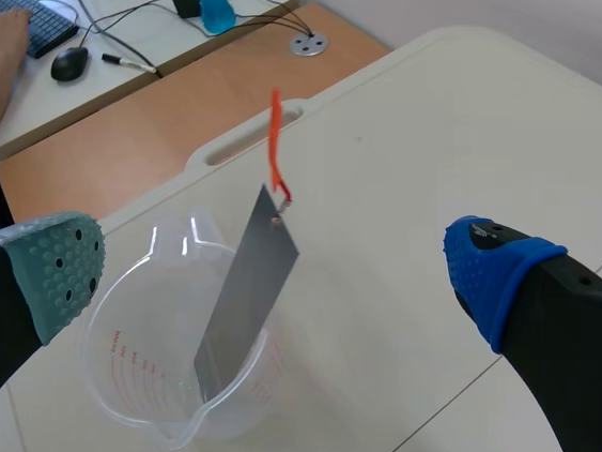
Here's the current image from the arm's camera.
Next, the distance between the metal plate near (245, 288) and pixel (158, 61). 75.5 cm
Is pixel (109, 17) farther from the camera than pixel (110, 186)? Yes
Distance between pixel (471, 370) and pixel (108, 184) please 61.7 cm
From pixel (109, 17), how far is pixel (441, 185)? 92.2 cm
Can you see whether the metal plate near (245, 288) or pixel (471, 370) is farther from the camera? Pixel (471, 370)
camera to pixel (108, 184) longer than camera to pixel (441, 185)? Yes
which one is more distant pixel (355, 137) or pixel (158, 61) Pixel (158, 61)
